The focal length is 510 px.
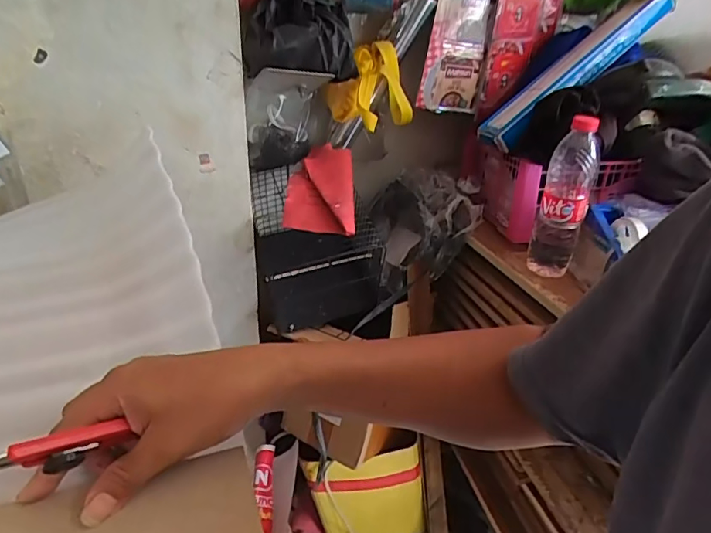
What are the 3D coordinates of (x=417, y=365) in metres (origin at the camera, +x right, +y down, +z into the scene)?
(0.046, 0.073, 0.375)

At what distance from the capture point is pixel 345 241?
0.761 metres

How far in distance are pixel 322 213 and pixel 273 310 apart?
233 millimetres

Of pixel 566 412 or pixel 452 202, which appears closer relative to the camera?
pixel 566 412

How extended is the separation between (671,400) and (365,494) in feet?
2.972

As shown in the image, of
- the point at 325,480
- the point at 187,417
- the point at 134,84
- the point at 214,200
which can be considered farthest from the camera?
the point at 325,480

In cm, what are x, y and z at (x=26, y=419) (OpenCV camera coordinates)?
(-24.7, 11.5, 38.2)

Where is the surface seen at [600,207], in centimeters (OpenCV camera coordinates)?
(34.9, -8.4, 72.5)

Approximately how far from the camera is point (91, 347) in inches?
17.00

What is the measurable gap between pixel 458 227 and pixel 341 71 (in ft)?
1.051

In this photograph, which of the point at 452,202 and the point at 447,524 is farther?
the point at 447,524

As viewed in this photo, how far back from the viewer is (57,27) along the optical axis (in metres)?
0.584

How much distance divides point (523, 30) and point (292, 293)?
1.932 feet

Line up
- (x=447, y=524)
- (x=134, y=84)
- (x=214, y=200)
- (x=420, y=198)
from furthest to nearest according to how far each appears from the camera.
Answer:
(x=447, y=524)
(x=420, y=198)
(x=214, y=200)
(x=134, y=84)

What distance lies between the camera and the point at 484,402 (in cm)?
39.3

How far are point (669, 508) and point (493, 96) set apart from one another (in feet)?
2.539

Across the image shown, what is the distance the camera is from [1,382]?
407 millimetres

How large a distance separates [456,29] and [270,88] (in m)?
0.311

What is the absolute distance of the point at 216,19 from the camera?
642mm

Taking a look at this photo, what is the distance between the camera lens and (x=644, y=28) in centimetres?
83.0

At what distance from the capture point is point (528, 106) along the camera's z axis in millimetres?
807

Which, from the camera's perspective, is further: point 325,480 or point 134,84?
point 325,480

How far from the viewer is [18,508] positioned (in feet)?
1.042
